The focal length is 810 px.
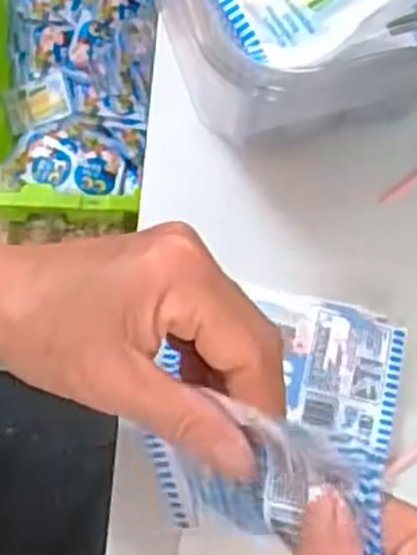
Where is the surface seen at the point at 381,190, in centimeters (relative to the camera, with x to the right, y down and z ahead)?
(9.1, -4.8, 44.0)

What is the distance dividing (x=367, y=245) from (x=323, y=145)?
5.7 centimetres

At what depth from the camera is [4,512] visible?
1.739 feet

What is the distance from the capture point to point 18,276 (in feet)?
0.94

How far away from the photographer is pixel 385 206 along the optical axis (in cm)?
43.8

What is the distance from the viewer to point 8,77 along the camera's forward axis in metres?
1.12

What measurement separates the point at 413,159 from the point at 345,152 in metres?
0.04

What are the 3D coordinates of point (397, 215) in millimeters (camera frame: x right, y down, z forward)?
(98, -34, 439)

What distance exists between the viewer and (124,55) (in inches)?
42.52

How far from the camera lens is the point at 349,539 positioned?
0.26 m

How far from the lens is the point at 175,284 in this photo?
0.27 metres

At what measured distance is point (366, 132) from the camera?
44.2 cm

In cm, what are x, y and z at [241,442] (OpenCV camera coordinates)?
(1.0, 5.5, 28.7)

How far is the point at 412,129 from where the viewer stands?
0.45 meters
